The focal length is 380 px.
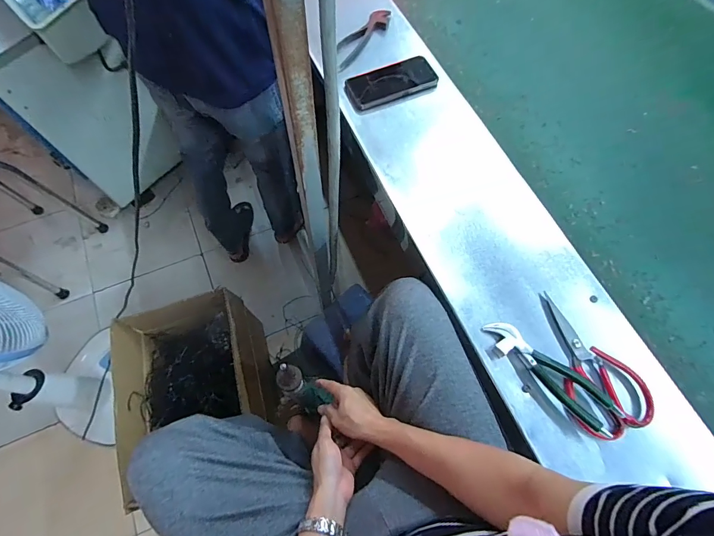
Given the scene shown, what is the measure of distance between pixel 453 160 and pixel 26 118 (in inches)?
43.48

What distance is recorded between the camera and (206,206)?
120.4cm

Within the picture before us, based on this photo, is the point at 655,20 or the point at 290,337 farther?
the point at 290,337

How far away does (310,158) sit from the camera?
504 millimetres

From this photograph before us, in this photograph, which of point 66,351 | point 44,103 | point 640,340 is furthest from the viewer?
point 66,351

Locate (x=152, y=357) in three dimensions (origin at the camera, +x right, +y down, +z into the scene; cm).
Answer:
(-59.7, 26.1, 109.8)

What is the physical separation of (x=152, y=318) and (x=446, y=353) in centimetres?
84.3

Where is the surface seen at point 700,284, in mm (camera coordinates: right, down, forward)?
(561, 28, 615)

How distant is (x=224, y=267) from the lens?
1447 millimetres

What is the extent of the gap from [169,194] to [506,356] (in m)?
1.443

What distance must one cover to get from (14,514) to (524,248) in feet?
5.250

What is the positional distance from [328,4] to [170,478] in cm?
56.9

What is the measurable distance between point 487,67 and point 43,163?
1.877m

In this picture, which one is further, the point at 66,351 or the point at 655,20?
the point at 66,351

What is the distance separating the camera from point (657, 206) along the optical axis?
2.225ft

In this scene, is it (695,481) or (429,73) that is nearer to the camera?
(695,481)

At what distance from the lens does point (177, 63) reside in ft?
2.197

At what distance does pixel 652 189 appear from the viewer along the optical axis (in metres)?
0.698

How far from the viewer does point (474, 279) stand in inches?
23.12

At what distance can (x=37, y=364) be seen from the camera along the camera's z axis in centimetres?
120.5

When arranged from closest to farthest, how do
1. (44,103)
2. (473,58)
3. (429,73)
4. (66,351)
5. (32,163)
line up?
(429,73)
(473,58)
(44,103)
(66,351)
(32,163)

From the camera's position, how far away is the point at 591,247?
633 mm

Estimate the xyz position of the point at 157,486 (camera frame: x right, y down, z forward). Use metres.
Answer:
(-0.251, 0.276, 0.475)
